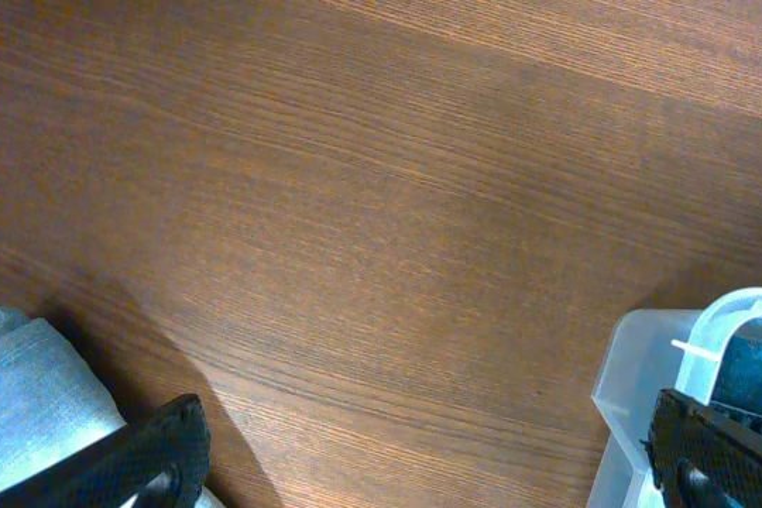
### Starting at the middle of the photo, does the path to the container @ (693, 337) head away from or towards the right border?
Towards

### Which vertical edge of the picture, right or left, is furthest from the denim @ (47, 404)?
Right

